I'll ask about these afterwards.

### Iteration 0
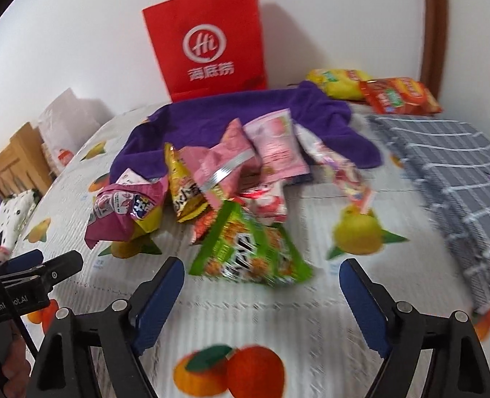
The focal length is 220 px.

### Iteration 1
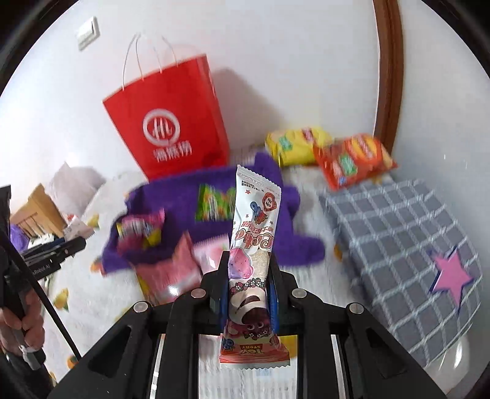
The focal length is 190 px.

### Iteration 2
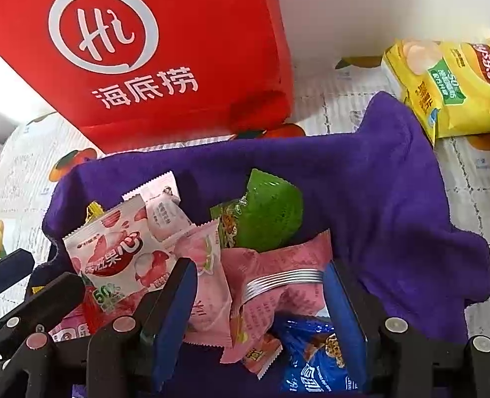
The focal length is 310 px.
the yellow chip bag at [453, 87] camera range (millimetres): 204
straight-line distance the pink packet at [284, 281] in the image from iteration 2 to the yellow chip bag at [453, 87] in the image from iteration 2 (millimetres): 215
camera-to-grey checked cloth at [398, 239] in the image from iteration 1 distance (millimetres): 218
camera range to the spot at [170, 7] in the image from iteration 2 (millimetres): 157
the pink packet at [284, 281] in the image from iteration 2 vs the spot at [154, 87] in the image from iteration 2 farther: spot at [154, 87] in the image from iteration 2
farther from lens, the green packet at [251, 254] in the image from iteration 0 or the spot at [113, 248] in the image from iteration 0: spot at [113, 248] in the image from iteration 0
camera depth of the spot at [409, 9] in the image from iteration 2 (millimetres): 248
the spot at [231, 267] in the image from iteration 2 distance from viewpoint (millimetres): 180
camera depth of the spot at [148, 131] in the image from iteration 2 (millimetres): 288
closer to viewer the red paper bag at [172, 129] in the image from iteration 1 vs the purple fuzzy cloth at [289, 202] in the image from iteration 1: purple fuzzy cloth
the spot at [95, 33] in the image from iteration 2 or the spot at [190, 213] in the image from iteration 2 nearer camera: spot at [95, 33] in the image from iteration 2
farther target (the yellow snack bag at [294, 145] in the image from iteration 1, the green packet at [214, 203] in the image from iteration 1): yellow snack bag
